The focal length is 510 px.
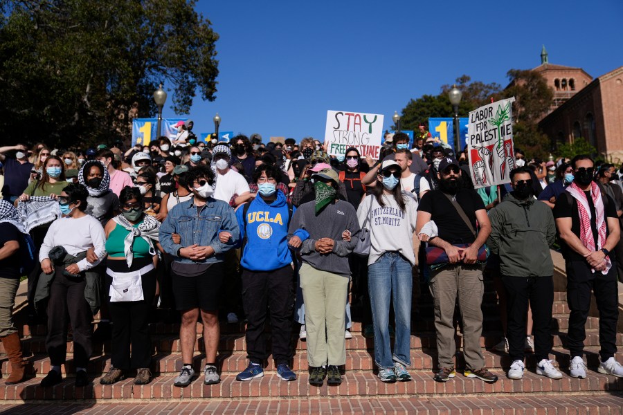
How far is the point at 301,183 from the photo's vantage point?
23.5ft

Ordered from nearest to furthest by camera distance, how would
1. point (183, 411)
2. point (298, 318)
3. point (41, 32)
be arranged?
point (183, 411) < point (298, 318) < point (41, 32)

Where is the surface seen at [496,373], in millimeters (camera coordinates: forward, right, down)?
(5871, 2125, 1902)

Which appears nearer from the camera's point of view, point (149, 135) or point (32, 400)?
point (32, 400)

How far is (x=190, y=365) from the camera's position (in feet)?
18.2

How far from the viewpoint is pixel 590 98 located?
59.3m

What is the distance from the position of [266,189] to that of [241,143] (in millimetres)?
4250

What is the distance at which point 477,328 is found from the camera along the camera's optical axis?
547 centimetres

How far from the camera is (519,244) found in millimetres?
5707

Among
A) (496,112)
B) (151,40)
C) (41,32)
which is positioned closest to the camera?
(496,112)

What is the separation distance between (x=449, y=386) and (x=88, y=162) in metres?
5.19

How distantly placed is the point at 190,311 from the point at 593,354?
15.5 ft

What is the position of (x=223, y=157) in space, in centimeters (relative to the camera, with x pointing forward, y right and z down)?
(777, -134, -76)

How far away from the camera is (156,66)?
32.9 meters

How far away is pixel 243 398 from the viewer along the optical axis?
5445 mm

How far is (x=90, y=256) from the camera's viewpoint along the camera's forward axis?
568 centimetres

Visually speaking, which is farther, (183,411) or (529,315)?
(529,315)

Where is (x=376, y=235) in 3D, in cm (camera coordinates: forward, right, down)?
(559, 72, 31)

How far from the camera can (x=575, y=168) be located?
6.68 m

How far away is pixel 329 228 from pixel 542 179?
857 centimetres

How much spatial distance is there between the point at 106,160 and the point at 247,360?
4739mm

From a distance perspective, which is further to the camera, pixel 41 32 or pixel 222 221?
pixel 41 32

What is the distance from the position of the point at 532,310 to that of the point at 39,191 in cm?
671
